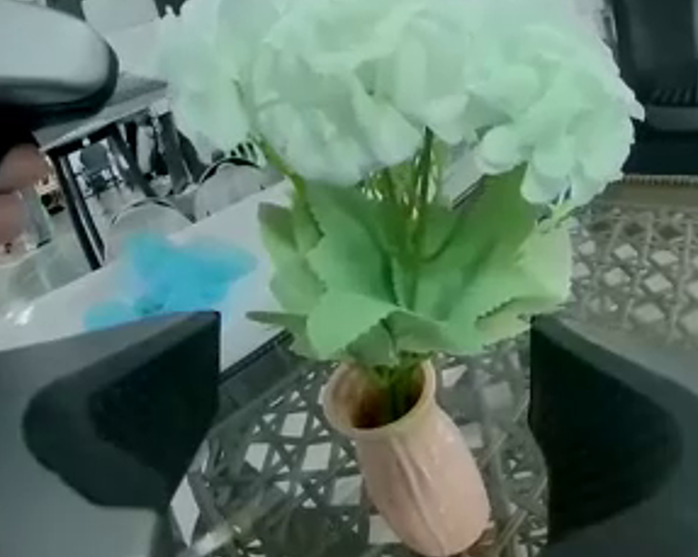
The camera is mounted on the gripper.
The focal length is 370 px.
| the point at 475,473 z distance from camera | 183 mm. |
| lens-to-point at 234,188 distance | 1099 mm. |
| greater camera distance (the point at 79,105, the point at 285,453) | The point at 285,453. |
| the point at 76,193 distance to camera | 1769 mm. |
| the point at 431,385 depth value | 149 mm. |
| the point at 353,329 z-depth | 120 mm. |
